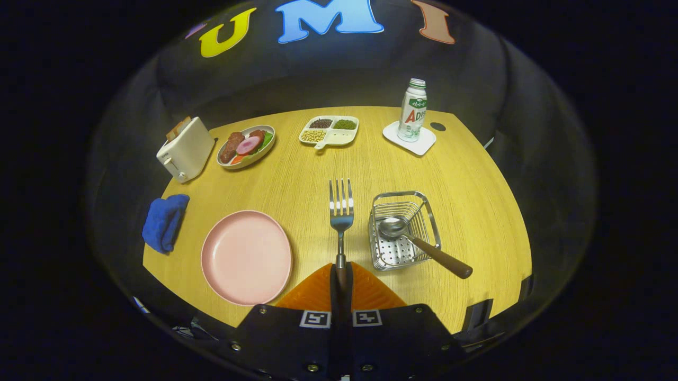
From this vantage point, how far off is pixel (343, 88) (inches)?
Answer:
20 in or so.
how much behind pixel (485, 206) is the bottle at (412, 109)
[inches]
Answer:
About 2 in.
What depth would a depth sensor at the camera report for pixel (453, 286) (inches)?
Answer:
8 in, roughly.
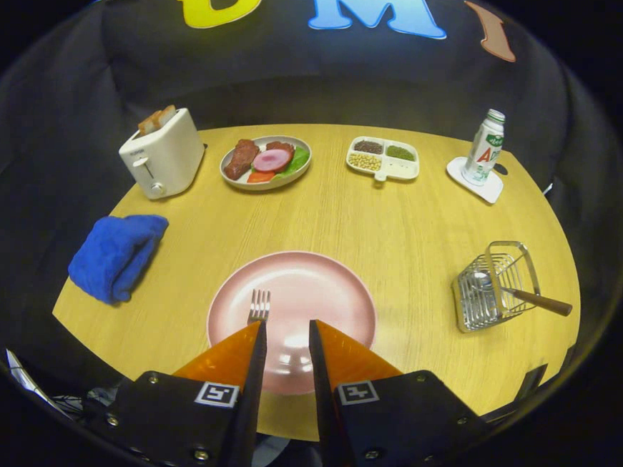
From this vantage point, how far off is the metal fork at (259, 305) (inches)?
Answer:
11 in or so.
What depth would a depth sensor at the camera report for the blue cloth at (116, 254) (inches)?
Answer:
10 in, roughly.
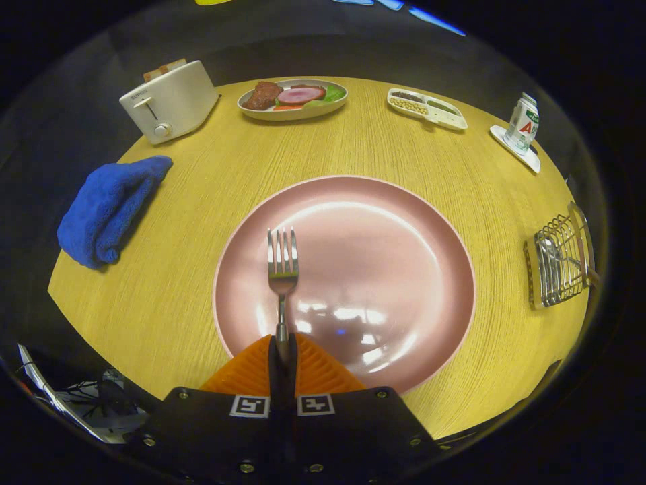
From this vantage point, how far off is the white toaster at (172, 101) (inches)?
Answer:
8 in or so.
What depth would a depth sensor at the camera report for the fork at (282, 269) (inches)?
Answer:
6 in, roughly.
